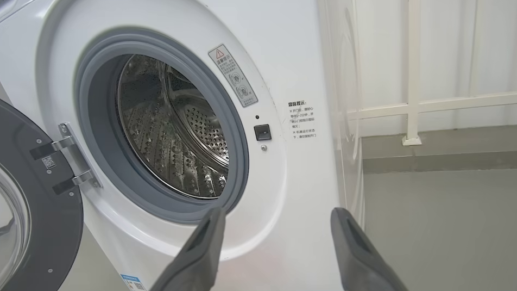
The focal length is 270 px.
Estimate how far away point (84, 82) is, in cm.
42.8
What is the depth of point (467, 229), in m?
0.749
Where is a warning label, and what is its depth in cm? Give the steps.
Position in the image: (220, 56)
Opposite edges: (215, 48), (252, 103)
Apparent size = sqrt((252 - 215)^2 + (103 - 48)^2) = 66 px
True size ≈ 8.4 cm
Depth = focal length * true size / apparent size = 270 * 8.4 / 66 = 34.4 cm
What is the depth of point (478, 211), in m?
0.801
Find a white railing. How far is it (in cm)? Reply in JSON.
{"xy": [418, 106], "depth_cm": 100.8}
